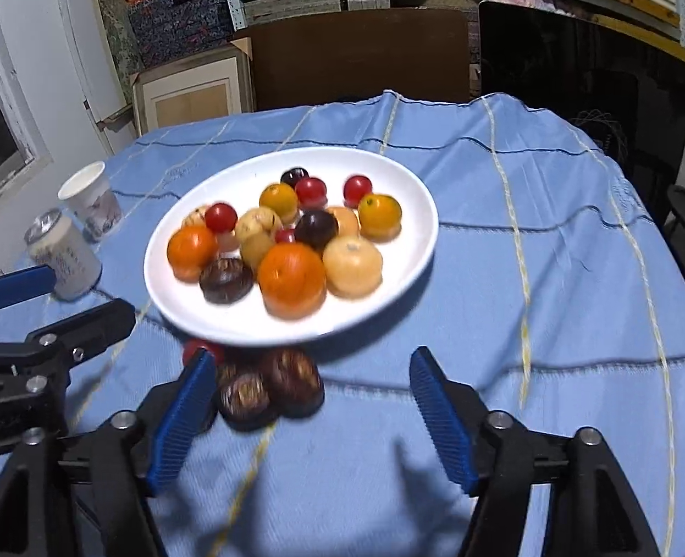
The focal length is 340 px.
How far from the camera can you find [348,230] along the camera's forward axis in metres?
0.264

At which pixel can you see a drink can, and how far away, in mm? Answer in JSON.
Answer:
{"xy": [65, 254], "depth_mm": 254}

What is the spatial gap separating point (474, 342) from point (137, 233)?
375mm

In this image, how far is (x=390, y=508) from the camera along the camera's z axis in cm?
15.3

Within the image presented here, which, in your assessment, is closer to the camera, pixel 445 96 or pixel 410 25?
pixel 410 25

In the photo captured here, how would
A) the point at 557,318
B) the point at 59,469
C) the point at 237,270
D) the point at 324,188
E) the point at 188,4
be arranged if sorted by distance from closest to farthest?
the point at 59,469 < the point at 557,318 < the point at 237,270 < the point at 324,188 < the point at 188,4

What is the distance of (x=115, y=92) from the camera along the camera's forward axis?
3.789 ft

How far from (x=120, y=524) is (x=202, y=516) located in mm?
154

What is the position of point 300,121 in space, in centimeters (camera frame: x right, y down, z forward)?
(-6.5, -25.7, 51.1)

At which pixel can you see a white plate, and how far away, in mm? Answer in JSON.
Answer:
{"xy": [180, 298], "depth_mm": 253}

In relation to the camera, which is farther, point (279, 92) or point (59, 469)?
point (279, 92)

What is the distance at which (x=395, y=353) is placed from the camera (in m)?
0.223

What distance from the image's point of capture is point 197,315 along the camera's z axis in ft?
0.797

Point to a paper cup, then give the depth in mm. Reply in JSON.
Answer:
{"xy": [90, 200], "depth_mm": 311}

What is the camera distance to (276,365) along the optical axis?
0.186 m

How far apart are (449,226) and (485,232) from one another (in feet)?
0.112

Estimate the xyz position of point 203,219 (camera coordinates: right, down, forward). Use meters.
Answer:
(-0.123, -0.053, 0.281)

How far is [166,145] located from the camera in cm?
54.5

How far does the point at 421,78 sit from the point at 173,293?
1.166m

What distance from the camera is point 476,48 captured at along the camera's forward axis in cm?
92.9
